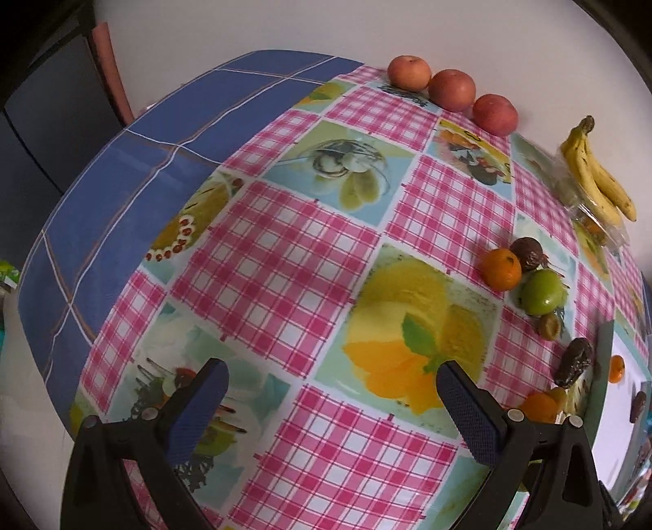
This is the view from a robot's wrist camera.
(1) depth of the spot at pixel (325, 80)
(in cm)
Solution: About 29.9 cm from the camera.
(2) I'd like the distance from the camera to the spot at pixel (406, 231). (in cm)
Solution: 19.9 cm or so.
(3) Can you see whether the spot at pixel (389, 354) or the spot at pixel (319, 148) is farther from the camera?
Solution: The spot at pixel (319, 148).
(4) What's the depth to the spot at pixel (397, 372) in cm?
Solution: 15.8 cm, roughly.
